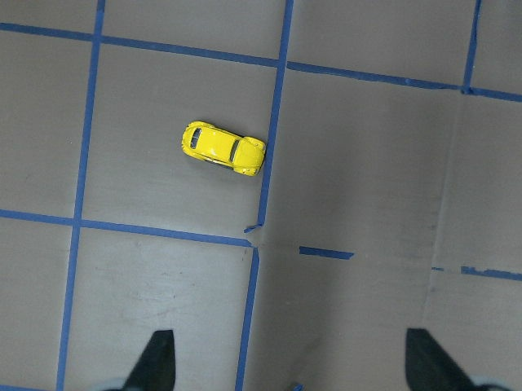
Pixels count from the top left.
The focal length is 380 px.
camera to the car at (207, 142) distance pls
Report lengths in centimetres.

About 46.7 cm.

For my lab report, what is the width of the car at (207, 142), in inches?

Probably around 1.7 in.

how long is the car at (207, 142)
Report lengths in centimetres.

Best guess, 10.5 cm.

